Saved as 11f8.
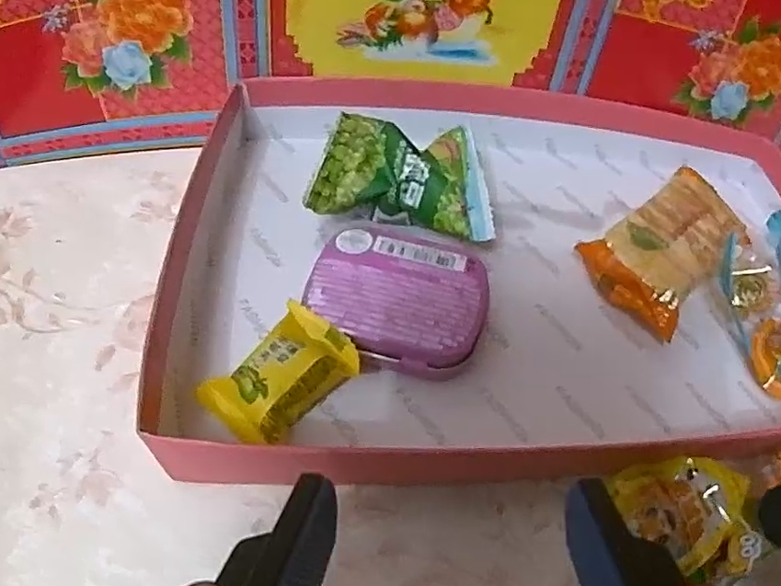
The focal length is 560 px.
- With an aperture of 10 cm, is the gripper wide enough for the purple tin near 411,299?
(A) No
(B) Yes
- (B)
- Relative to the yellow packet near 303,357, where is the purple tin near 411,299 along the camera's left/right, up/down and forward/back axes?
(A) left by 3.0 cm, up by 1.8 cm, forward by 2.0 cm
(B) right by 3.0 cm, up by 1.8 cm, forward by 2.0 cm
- (B)
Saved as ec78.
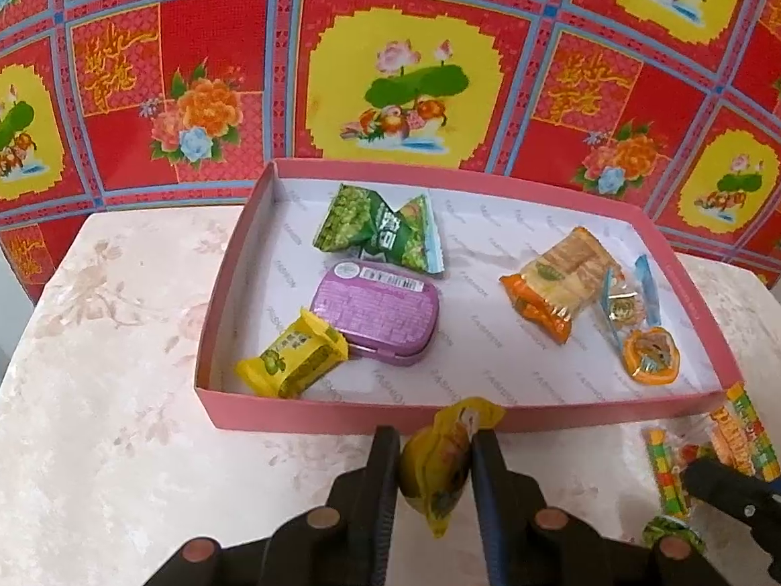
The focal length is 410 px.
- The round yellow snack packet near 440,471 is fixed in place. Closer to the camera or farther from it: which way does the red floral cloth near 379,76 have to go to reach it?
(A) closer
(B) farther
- (A)
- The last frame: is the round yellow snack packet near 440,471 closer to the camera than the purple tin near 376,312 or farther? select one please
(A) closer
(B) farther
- (A)
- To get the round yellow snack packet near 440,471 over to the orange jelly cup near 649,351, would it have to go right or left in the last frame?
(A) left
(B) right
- (B)
